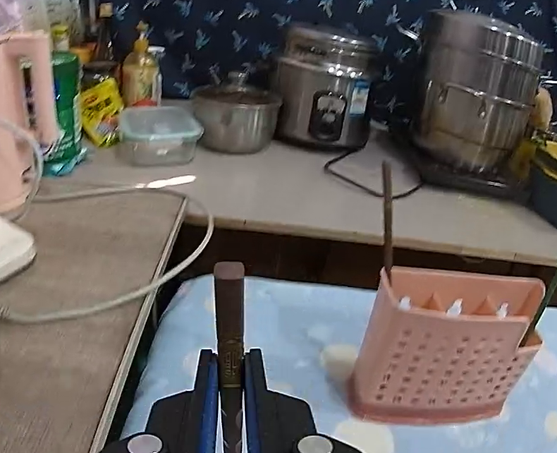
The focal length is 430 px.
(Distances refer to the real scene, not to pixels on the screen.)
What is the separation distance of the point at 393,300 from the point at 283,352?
0.175 metres

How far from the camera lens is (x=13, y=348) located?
1.078 ft

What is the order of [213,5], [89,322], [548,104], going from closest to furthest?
[89,322] → [548,104] → [213,5]

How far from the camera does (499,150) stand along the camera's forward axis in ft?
2.736

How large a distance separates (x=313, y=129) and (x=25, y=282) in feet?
2.134

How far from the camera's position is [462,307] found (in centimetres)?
40.7

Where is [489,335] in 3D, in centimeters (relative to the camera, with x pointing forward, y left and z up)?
(34.3, -18.9, -9.3)

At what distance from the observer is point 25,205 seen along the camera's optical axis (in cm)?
53.9

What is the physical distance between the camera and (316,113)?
87.6 centimetres

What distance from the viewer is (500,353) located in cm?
35.8

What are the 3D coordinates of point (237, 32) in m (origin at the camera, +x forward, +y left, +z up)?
(1.069, 0.097, 0.515)

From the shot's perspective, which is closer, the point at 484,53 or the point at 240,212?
the point at 240,212

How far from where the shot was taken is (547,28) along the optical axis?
98.2 cm

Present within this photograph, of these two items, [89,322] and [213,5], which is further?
[213,5]

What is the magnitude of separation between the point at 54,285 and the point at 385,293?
0.332m

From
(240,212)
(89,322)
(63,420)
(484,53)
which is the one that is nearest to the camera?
(63,420)

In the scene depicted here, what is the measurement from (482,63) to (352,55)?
0.268 meters

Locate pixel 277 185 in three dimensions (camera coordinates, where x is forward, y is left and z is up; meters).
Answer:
(0.766, 0.001, 0.073)

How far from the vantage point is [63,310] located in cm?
38.4

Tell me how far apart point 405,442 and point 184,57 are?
1.080m

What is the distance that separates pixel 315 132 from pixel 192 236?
0.363 metres

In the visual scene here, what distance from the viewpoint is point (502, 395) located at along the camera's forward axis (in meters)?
0.402

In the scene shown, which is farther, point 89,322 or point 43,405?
point 89,322
